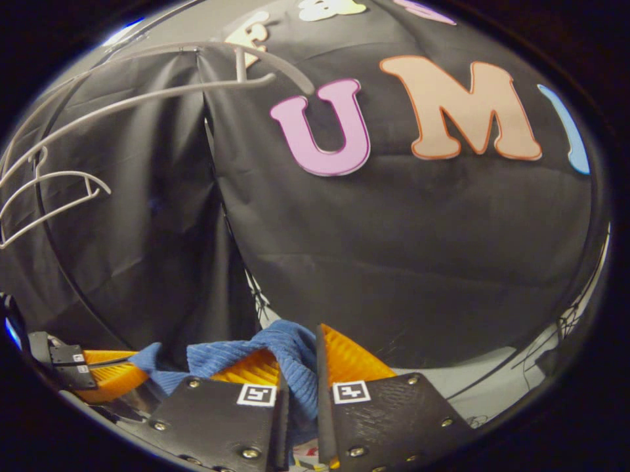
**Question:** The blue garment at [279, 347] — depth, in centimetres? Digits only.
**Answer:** 9.7

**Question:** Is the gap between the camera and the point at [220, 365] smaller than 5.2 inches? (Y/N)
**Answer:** Y

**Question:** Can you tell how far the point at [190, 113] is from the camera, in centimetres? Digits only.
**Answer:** 59.9

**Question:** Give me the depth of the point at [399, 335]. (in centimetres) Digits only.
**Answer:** 64.5

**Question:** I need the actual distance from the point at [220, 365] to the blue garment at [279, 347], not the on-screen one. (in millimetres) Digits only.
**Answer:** 35

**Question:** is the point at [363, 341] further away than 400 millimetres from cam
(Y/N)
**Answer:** Y

